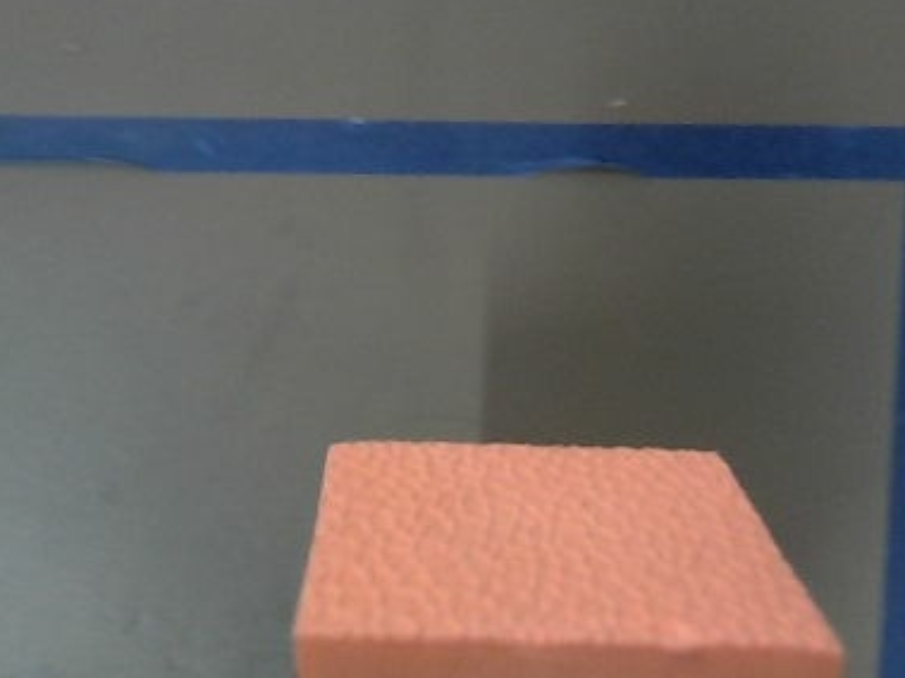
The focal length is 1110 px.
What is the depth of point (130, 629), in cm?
21.9
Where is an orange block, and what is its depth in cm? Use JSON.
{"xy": [569, 662], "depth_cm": 11.7}
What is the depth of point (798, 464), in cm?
21.4
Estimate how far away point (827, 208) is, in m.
0.20
